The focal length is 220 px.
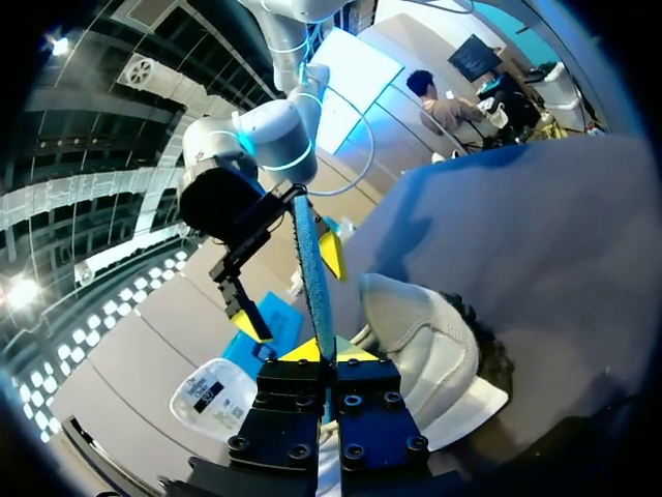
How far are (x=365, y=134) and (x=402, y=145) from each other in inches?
14.40

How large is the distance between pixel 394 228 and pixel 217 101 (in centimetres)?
554.2

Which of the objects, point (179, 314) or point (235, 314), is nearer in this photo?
point (235, 314)

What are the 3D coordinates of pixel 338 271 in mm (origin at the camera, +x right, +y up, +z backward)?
(7, -14, -165)

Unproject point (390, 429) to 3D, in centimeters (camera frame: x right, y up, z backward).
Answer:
(1.8, -5.2, -4.8)

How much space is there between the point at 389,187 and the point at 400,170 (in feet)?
0.713

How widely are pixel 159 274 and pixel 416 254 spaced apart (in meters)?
5.978

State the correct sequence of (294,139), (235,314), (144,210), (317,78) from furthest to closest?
(144,210) → (317,78) → (294,139) → (235,314)

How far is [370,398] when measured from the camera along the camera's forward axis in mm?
64

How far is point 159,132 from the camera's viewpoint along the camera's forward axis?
298.4cm

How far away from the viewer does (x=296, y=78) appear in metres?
0.464

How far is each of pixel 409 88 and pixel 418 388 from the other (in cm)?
184.9

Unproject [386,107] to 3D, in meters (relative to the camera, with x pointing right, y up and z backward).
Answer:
(0.516, 1.327, -1.617)

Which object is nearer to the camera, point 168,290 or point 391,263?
point 391,263

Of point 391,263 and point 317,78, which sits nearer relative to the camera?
point 391,263

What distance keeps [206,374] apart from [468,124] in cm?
191.4

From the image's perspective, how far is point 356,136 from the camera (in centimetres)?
184.9

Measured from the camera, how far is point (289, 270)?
8.597 ft

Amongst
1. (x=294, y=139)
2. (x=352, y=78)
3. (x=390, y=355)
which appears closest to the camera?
(x=390, y=355)

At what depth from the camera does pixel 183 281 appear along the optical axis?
2094 millimetres

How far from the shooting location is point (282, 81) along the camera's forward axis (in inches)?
18.78

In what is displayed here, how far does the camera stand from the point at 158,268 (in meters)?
4.389

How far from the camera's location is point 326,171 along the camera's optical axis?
2.043 m
